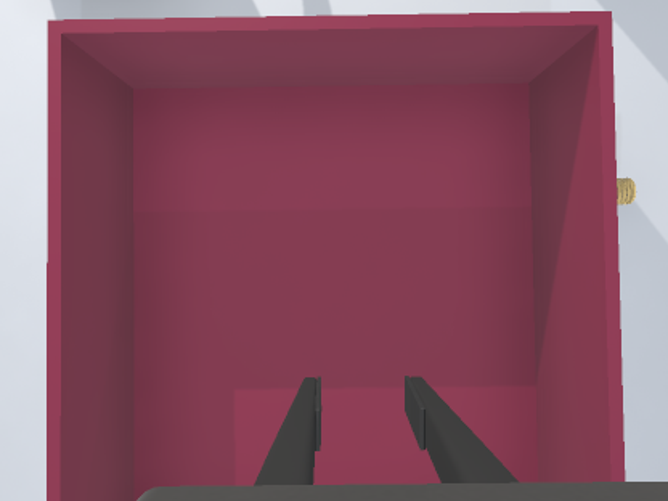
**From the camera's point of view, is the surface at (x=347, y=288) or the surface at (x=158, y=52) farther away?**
The surface at (x=347, y=288).

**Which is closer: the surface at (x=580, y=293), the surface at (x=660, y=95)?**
The surface at (x=580, y=293).

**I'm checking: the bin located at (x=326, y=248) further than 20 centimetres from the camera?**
Yes.

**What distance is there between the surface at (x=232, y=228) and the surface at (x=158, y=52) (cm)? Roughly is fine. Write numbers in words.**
Ten centimetres.

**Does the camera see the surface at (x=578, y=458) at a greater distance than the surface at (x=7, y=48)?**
No.

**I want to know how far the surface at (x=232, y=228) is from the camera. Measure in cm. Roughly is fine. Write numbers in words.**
Twenty-nine centimetres.

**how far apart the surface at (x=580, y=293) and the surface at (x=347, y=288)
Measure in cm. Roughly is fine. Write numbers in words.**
Eleven centimetres.

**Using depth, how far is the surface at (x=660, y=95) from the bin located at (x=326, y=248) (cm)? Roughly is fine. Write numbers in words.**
Twenty centimetres.

